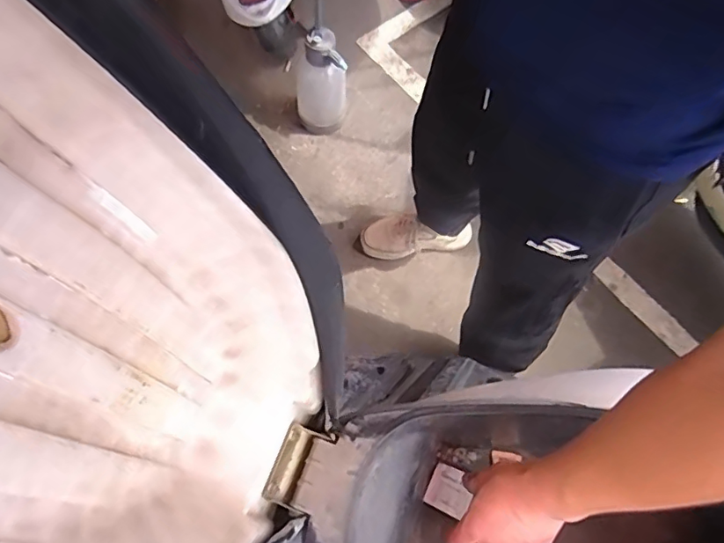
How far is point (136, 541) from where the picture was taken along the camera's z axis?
350 mm

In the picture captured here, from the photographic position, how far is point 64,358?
29.4cm

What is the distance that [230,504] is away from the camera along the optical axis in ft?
1.456

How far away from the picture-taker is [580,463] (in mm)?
389

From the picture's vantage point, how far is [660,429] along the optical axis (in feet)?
1.051

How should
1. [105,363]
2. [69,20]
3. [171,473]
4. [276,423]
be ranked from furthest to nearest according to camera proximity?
[276,423] > [171,473] > [105,363] > [69,20]

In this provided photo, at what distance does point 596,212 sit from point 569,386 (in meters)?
0.202

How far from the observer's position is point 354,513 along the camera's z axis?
52.7 cm

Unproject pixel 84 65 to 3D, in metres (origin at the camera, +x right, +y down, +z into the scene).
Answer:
(-0.134, -0.099, 0.252)

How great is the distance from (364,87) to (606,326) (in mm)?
857

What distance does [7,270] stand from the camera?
263 millimetres

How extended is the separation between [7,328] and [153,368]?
0.122 meters

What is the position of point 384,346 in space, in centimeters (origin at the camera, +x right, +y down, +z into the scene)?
(5.1, 16.8, 119.0)

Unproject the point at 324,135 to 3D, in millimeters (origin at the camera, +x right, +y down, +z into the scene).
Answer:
(-98, -349, 1355)

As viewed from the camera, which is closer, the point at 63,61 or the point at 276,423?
the point at 63,61

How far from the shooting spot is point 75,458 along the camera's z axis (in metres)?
0.311

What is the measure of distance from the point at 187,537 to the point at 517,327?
53.2 cm

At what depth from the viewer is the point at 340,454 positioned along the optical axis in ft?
1.706

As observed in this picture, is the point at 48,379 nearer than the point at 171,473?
Yes

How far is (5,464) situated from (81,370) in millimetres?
58

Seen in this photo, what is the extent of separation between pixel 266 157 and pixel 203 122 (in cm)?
5.3

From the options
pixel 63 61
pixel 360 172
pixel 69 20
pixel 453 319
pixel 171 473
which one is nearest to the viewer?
pixel 69 20
